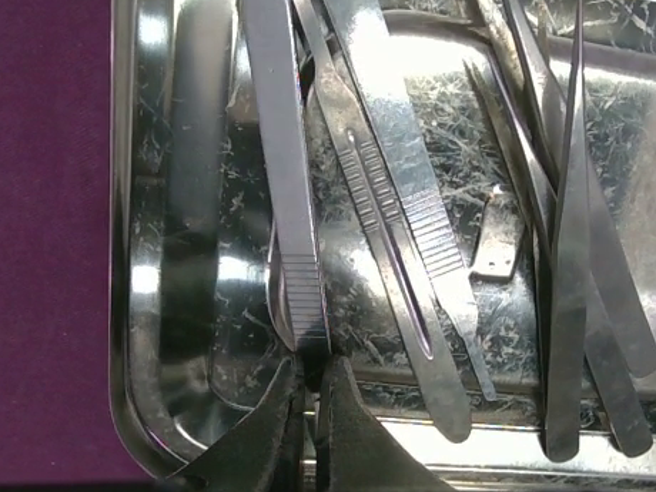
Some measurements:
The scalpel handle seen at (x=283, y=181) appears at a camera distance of 127 mm.
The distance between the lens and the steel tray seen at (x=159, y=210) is 133 mm.
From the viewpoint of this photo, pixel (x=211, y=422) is 151 mm away.
